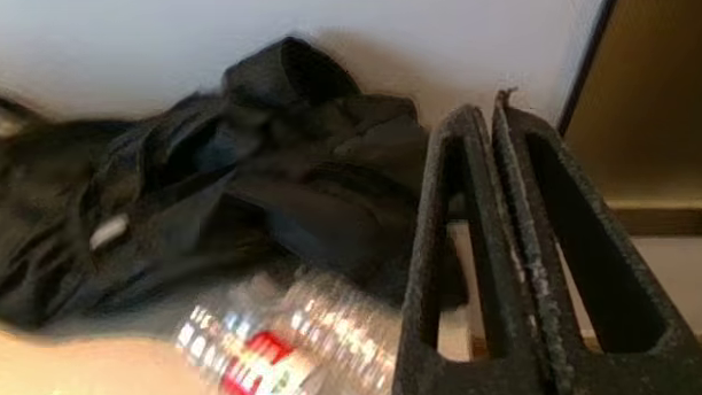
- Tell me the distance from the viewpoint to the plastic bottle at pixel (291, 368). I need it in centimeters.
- 58.9 cm.
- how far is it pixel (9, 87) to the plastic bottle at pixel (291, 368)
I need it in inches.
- 16.5 in.
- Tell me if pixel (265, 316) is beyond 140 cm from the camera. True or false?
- False.
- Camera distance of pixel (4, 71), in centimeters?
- 73.5 cm.
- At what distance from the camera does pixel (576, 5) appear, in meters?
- 0.640 m.
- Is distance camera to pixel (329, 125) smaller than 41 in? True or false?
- True.
